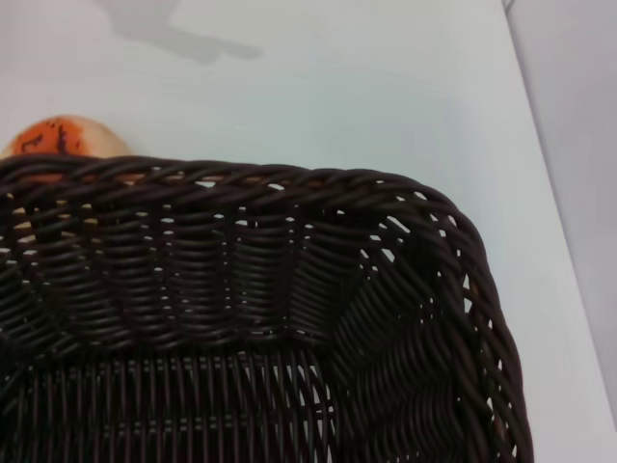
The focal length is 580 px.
Depth to the spot at pixel [258, 57], please. In millimetres, please.
~380 mm
depth of the spot at pixel [47, 418]
In millimetres, please.
~264 mm
Report the depth value at the spot at pixel [163, 352]. In millimetres, please.
~285 mm
Is it the spot at pixel [566, 261] or the spot at pixel [201, 399] that's farther from the camera?
The spot at pixel [566, 261]
